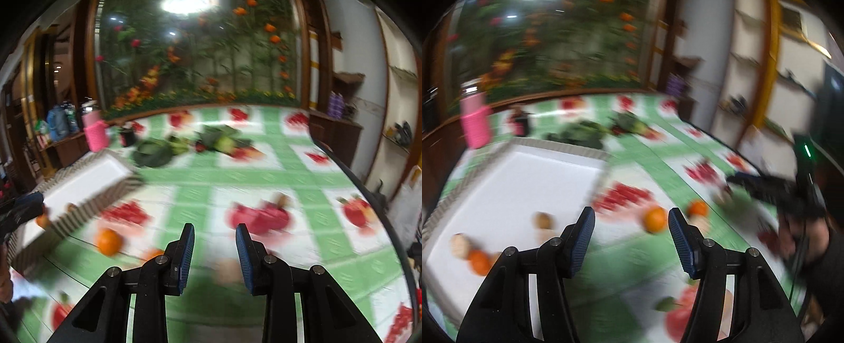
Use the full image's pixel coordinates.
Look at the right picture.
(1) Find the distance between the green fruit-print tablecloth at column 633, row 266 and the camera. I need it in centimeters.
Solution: about 15.9 cm
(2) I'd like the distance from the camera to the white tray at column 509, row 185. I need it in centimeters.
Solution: about 21.8 cm
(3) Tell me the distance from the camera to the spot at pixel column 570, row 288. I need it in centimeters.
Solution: about 12.5 cm
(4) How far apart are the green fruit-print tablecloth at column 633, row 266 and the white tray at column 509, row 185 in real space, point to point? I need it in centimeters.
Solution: about 23.2 cm
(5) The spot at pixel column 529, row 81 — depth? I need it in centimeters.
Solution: about 88.5 cm
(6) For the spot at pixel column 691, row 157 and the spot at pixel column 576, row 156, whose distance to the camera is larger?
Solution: the spot at pixel column 691, row 157
